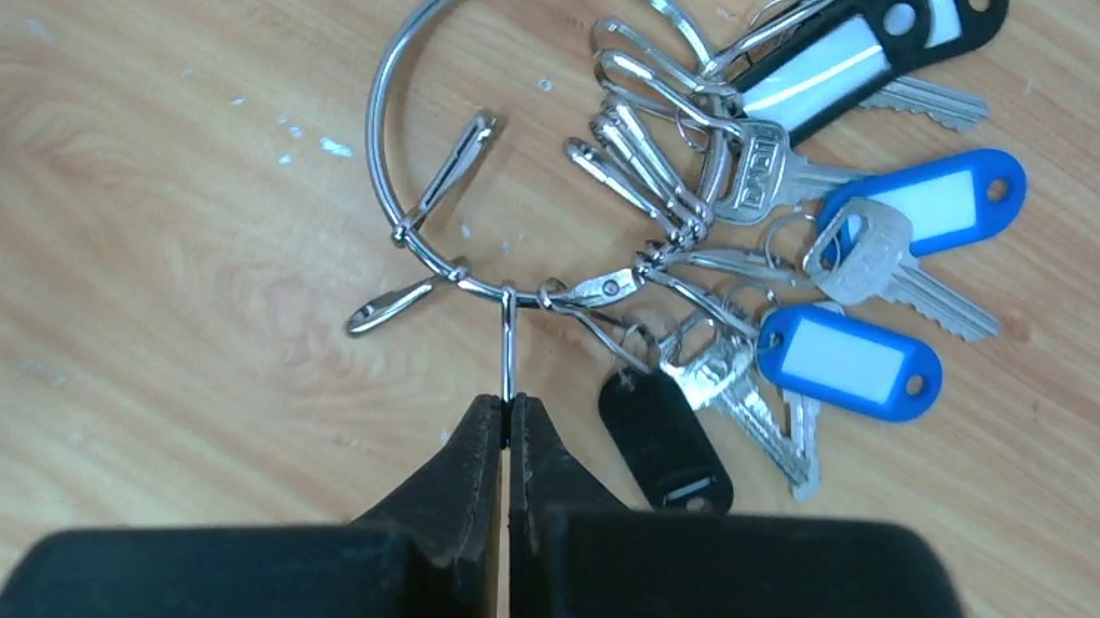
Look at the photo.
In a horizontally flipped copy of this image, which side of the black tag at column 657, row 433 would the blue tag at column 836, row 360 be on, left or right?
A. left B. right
A
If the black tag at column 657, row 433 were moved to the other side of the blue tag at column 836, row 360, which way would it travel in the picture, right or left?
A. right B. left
A
